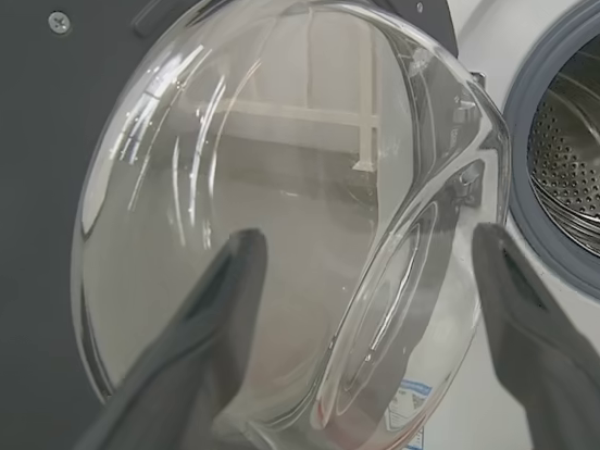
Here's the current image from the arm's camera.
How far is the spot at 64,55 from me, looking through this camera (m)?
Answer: 0.190m
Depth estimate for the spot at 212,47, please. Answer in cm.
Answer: 22.5cm
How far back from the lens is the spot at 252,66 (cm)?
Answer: 23.5cm
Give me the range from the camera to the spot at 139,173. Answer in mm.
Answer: 219mm
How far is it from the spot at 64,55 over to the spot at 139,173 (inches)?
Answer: 2.0in
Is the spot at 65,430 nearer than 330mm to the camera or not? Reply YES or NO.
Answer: YES
